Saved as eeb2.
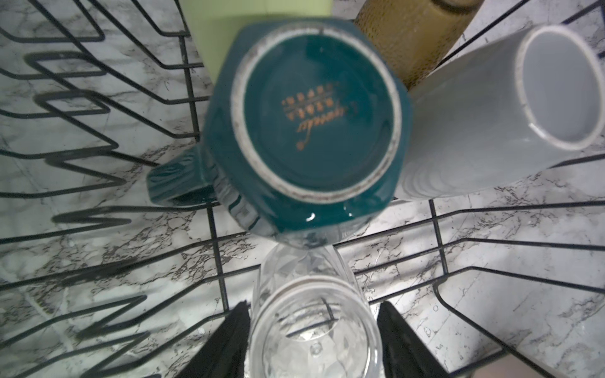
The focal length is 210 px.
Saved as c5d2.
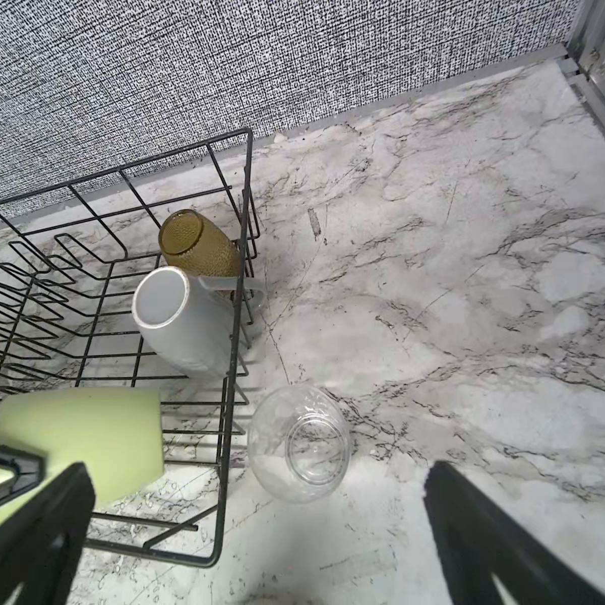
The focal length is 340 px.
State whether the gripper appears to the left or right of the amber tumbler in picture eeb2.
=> left
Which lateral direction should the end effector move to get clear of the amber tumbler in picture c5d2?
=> right
